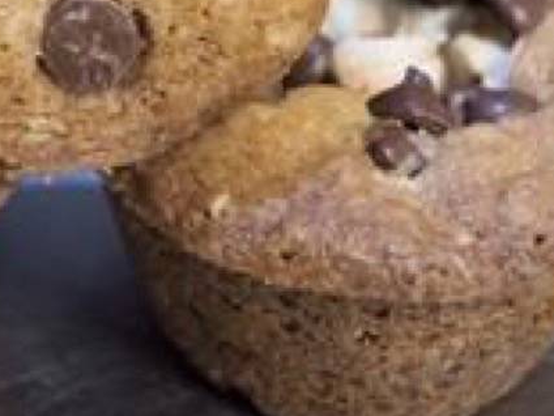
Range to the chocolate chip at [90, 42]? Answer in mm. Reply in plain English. The chocolate chip at [90, 42] sits 288 mm from the camera.
